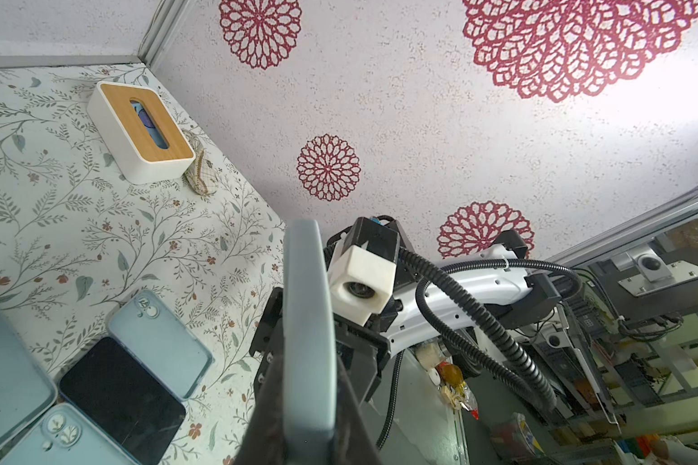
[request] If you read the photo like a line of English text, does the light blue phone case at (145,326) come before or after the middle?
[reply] before
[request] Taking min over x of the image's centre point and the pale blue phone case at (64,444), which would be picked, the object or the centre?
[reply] the object
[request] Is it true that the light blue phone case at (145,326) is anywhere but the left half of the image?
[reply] no
